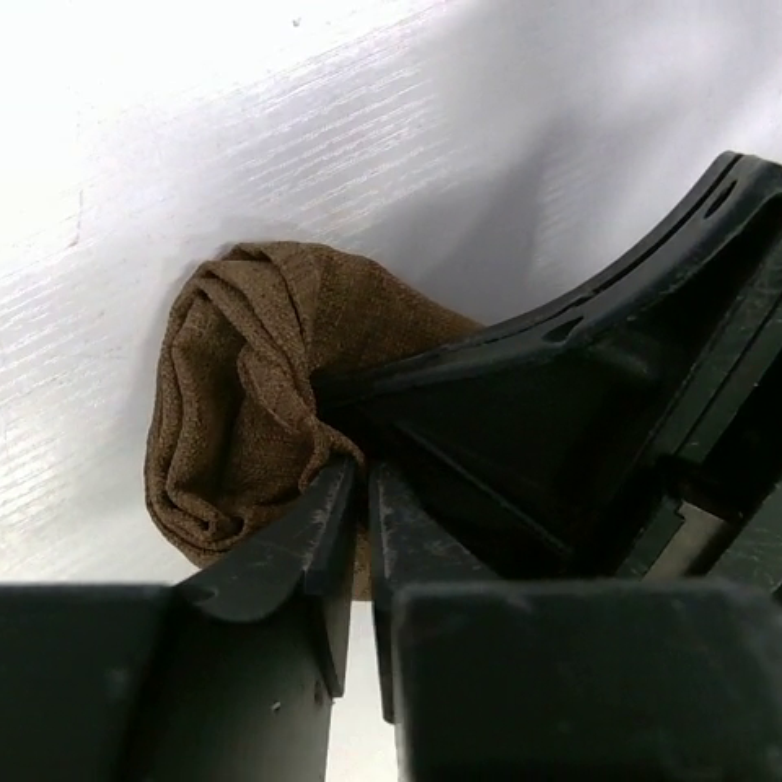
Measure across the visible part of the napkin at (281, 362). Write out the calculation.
Actual size: about 8.0 cm
Endpoints: (150, 516), (369, 261)
Size in pixels = sqrt((369 - 150)^2 + (516 - 261)^2) = 336 px
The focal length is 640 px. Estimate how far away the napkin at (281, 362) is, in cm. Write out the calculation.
Distance from the camera = focal length * actual size / size in pixels = 640 * 8.0 / 336 = 15.2 cm
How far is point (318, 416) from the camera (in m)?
0.152
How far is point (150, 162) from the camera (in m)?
0.138
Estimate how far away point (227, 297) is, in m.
0.141
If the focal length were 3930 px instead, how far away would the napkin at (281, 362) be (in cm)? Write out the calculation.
Distance from the camera = focal length * actual size / size in pixels = 3930 * 8.0 / 336 = 93.6 cm
